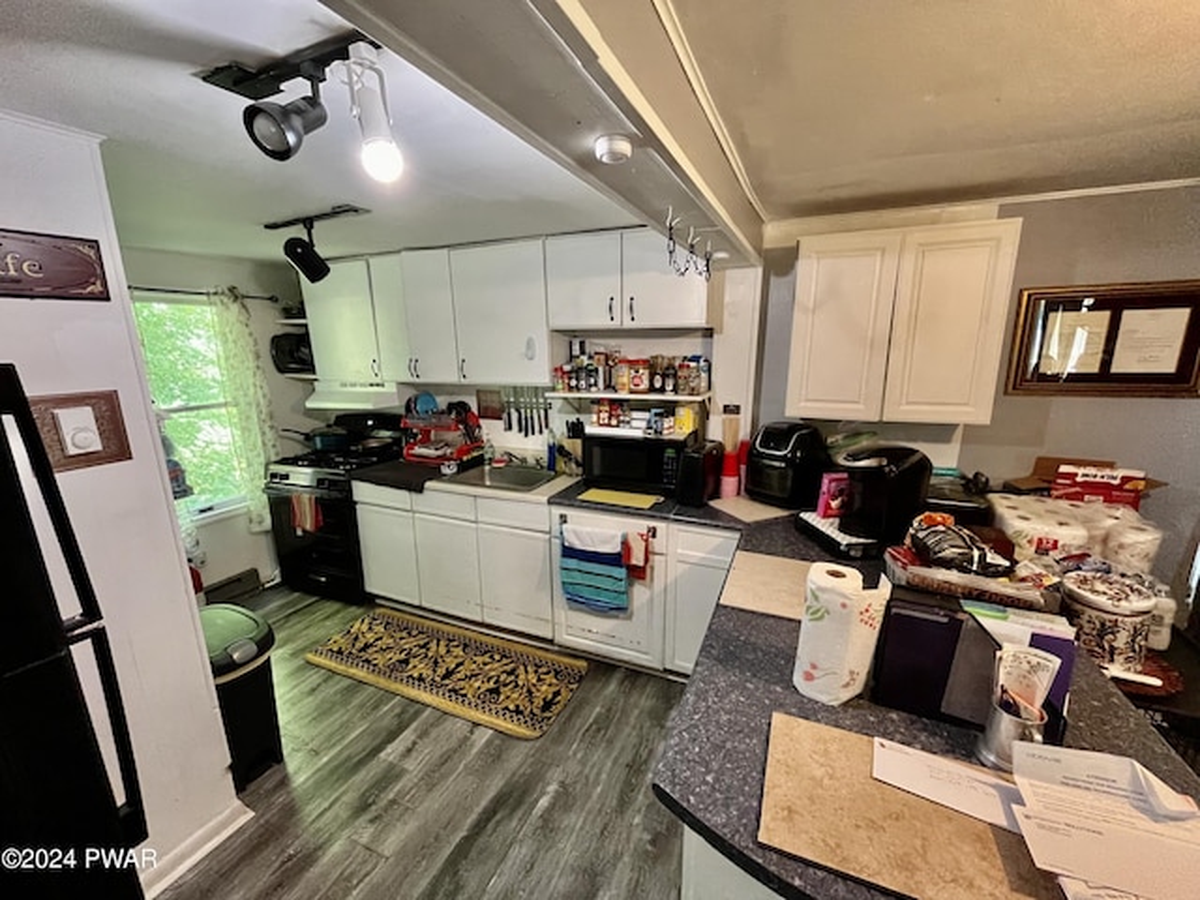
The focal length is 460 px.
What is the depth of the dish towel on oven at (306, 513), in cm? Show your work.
Opposite edges: (306, 493), (306, 533)
Actual size ≈ 25.7 cm
Size in the image = 533 - 493 = 40 px
Depth = focal length × actual size / size in the image = 460 × 25.7 / 40 = 295.6 cm
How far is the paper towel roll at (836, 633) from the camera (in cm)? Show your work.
Opposite edges: (852, 567), (822, 703)
Actual size ≈ 28.5 cm
Size in the image = √((852 - 822)² + (703 - 567)²) = 139 px
Depth = focal length × actual size / size in the image = 460 × 28.5 / 139 = 94.3 cm
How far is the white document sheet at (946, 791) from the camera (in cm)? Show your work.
Opposite edges: (873, 748), (1020, 803)
Actual size ≈ 26.7 cm
Size in the image = √((1020 - 873)² + (803 - 748)²) = 157 px
Depth = focal length × actual size / size in the image = 460 × 26.7 / 157 = 78.2 cm
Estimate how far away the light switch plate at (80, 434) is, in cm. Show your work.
Opposite edges: (71, 407), (84, 454)
Actual size ≈ 13.6 cm
Size in the image = √((84 - 71)² + (454 - 407)²) = 49 px
Depth = focal length × actual size / size in the image = 460 × 13.6 / 49 = 127.7 cm
